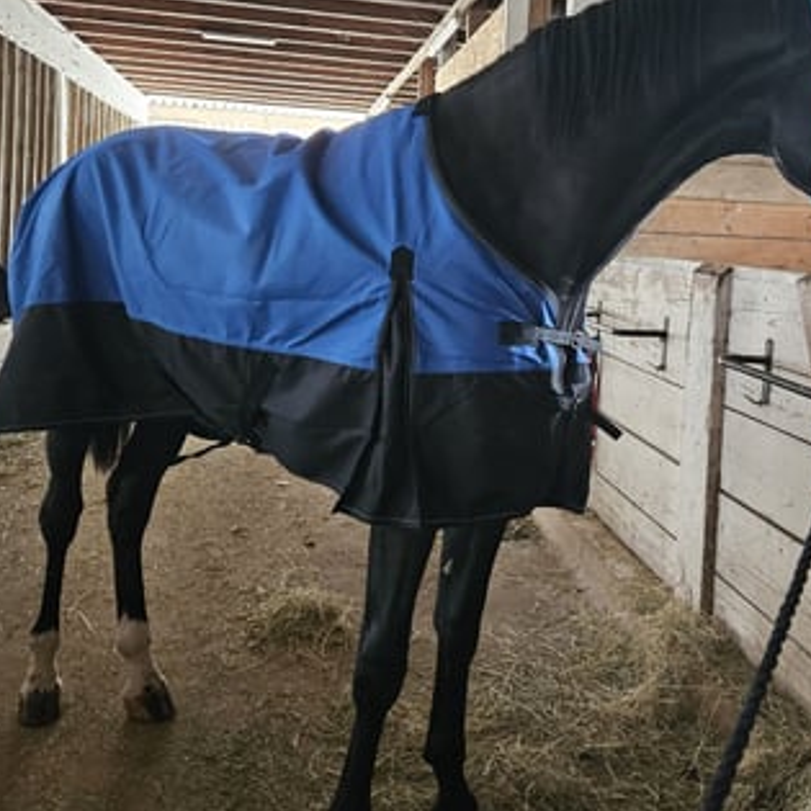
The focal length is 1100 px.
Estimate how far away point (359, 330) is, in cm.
209.0
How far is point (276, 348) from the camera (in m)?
2.207
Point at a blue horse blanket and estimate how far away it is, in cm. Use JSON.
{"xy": [297, 317], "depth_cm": 217.2}
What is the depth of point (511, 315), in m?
2.106
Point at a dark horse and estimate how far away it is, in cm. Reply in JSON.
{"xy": [521, 214], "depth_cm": 214.7}
